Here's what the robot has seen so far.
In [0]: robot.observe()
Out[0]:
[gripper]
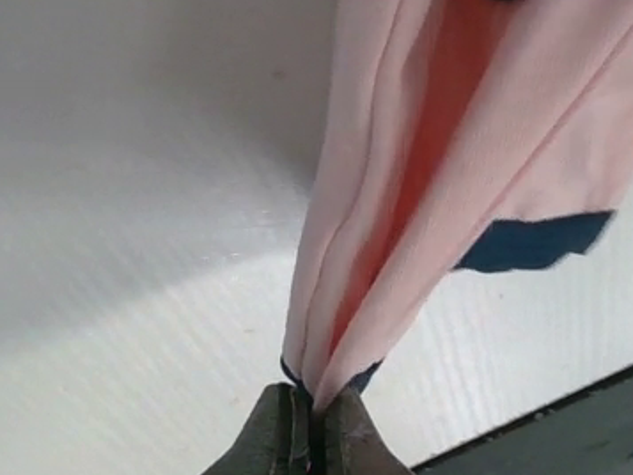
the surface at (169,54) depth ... 16 cm.
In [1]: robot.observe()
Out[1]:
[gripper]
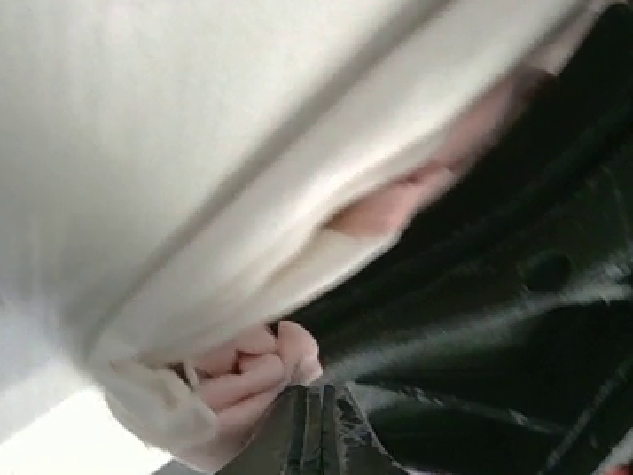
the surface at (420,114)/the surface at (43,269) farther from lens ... The surface at (420,114).
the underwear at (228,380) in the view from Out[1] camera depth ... 14 cm.
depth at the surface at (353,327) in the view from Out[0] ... 13 cm.
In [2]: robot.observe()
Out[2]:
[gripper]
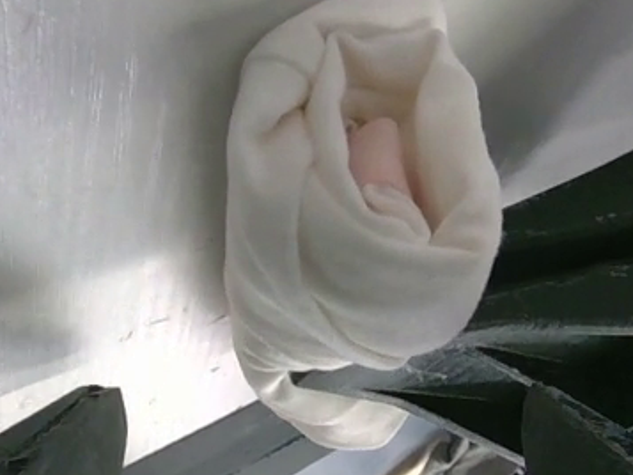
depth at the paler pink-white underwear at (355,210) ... 12 cm.
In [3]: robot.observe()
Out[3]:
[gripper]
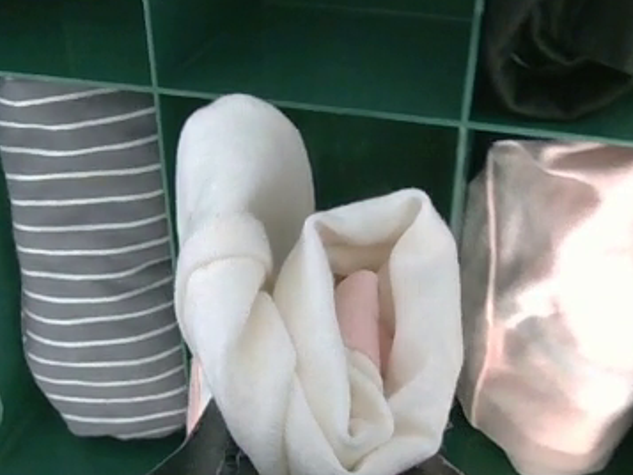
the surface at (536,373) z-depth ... 19 cm.
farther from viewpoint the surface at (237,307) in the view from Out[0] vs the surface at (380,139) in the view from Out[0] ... The surface at (237,307) in the view from Out[0].
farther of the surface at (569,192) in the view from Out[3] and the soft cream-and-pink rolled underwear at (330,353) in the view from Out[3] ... The surface at (569,192) in the view from Out[3].
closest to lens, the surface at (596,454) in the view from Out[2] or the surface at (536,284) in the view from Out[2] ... The surface at (596,454) in the view from Out[2].
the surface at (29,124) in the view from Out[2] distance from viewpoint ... 11 cm.
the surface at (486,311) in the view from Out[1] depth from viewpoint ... 14 cm.
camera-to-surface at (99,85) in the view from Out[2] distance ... 11 cm.
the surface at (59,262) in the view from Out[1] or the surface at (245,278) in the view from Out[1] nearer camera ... The surface at (59,262) in the view from Out[1].
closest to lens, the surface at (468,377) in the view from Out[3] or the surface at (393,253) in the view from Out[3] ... The surface at (393,253) in the view from Out[3].
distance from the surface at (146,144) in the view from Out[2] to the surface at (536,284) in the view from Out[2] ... 9 cm.
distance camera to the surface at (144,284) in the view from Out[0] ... 19 cm.
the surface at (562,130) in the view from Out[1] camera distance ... 15 cm.
